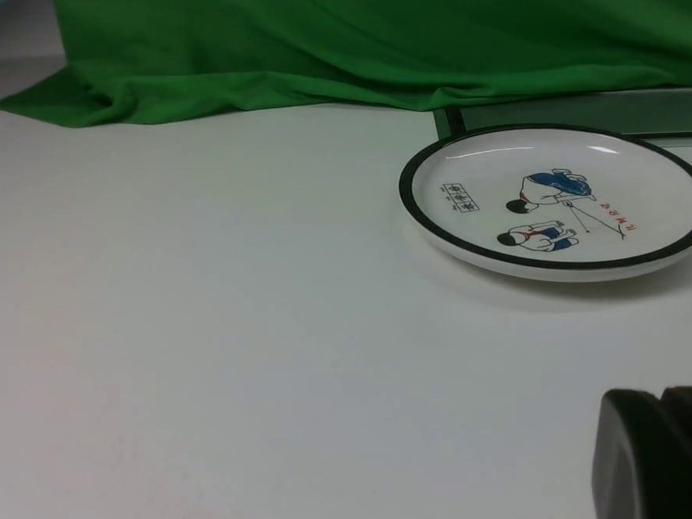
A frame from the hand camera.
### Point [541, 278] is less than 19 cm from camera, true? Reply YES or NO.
NO.

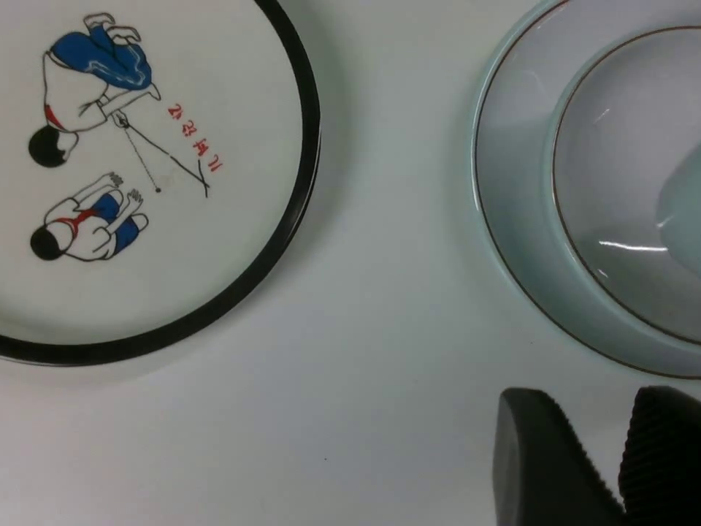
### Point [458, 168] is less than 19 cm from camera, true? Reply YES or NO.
NO.

